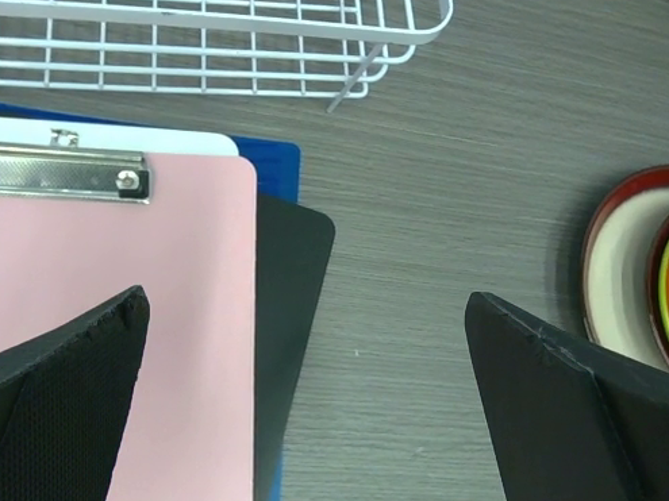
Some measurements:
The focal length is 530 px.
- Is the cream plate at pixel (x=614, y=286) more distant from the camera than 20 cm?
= Yes.
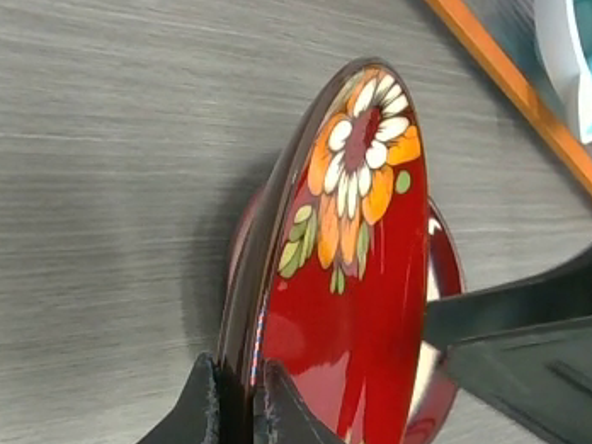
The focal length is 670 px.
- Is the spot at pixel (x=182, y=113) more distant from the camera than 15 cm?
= Yes.
